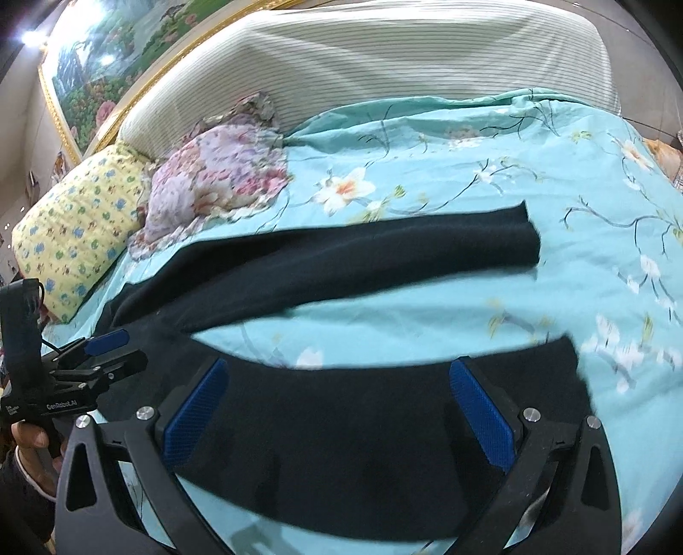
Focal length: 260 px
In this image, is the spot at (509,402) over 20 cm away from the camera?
No.
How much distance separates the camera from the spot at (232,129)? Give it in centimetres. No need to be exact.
The camera is 46 cm from the spot at (232,129).
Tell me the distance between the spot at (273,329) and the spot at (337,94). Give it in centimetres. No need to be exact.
Best guess: 47 cm.
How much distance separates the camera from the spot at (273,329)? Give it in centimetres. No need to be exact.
About 25 cm from the camera.
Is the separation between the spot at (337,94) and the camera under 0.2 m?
No.
